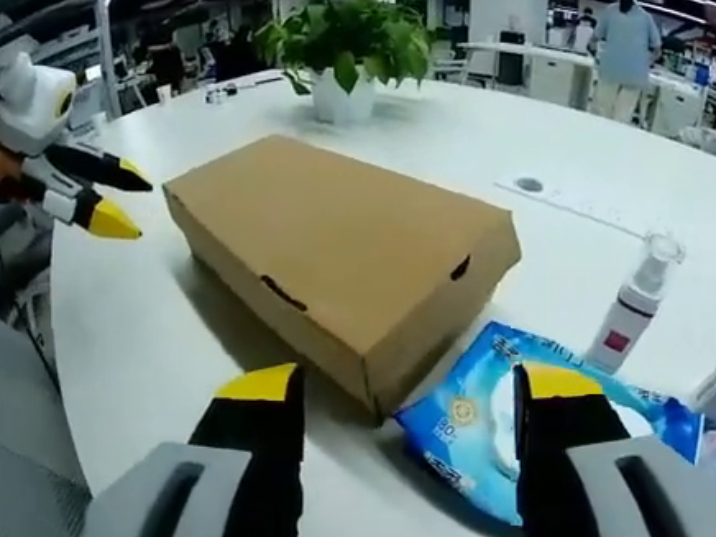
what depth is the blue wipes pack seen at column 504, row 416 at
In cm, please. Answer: approx. 17.0 cm
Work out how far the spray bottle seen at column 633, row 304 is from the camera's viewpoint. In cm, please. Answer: approx. 15.3 cm
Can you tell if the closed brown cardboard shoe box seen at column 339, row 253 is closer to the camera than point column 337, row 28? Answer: yes
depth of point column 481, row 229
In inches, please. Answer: approx. 8.2 in
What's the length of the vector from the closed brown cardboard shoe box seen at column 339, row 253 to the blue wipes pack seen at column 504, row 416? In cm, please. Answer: approx. 13.6 cm
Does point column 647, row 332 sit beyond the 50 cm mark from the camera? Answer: no
